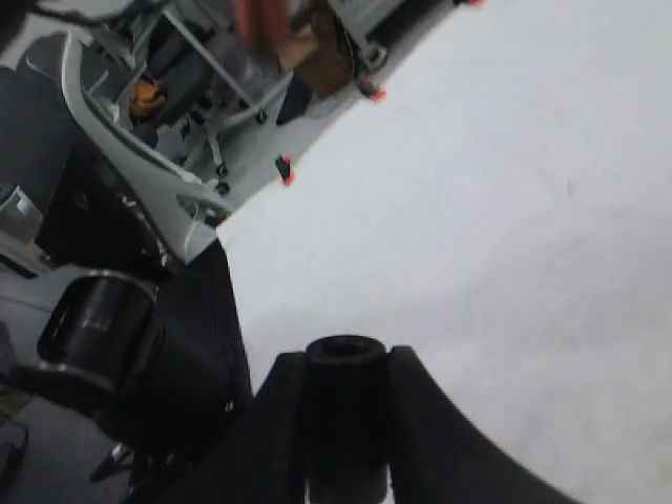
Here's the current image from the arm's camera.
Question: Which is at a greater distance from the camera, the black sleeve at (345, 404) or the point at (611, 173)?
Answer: the point at (611, 173)

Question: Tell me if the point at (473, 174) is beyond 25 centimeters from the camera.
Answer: yes

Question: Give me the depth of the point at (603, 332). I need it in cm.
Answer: about 33.6 centimeters

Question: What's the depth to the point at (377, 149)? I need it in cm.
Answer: about 64.8 centimeters

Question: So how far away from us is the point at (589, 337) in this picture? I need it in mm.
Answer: about 339 millimeters

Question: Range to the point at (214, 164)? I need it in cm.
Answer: about 243.8 centimeters

